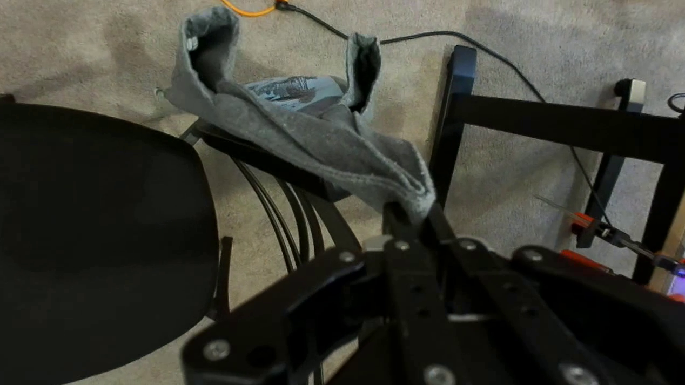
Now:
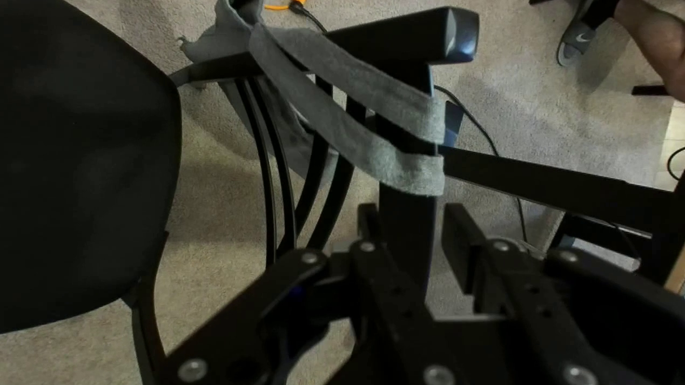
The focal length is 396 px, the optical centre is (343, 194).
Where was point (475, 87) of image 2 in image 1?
[486, 18]
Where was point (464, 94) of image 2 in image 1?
[475, 29]
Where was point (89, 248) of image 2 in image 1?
[168, 292]
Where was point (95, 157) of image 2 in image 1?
[148, 226]
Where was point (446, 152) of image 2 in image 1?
[464, 100]
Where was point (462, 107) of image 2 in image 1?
[476, 43]
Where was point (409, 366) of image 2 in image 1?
on the gripper
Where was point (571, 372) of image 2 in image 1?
on the gripper
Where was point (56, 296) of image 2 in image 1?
[157, 330]
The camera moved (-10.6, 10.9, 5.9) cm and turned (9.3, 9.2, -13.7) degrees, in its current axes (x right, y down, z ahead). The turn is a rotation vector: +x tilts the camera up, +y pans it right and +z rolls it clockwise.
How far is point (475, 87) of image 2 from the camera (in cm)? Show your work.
Same point in image 1: (486, 18)
Lens distortion: small
Corrected for the turn = (486, 18) rotated by (-9.3, -9.2, 13.7) degrees = (439, 124)
Disparity in y = 124 − 87 = 37 px
Pixels from centre = 124 − 194 = -70 px
Depth = (focal length × move down − pixels from centre × move ahead) / disparity = (396 × 10.9 − (-70) × 5.9) / 37 = (4316.4 − (-413)) / 37 = 4729.4 / 37 = 127.8 cm
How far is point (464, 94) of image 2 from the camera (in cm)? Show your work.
Same point in image 1: (475, 29)
Lens distortion: small
Corrected for the turn = (475, 29) rotated by (-9.3, -9.2, 13.7) degrees = (428, 130)
Disparity in x = 428 − 464 = -36 px
Pixels from centre = 428 − 343 = 85 px
Depth = (focal length × move right − pixels from centre × move ahead) / disparity = (396 × (-10.6) − 85 × 5.9) / (-36) = (-4197.6 − 501.5) / (-36) = -4699.1 / (-36) = 130.5 cm
